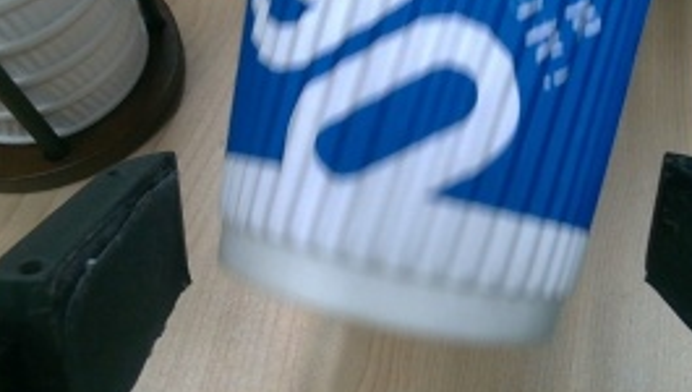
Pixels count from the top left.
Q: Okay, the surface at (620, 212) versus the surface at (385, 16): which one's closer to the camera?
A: The surface at (385, 16), I think.
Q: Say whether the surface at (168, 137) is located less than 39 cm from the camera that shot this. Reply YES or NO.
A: YES
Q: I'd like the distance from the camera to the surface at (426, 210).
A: Roughly 7.7 cm.
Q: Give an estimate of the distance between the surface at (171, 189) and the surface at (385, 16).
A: It's about 4.4 cm.
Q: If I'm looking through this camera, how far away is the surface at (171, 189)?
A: 9.2 cm.
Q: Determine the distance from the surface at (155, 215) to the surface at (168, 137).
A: They're about 14.0 cm apart.
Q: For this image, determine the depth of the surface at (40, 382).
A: The camera is 6.5 cm from the surface at (40, 382).
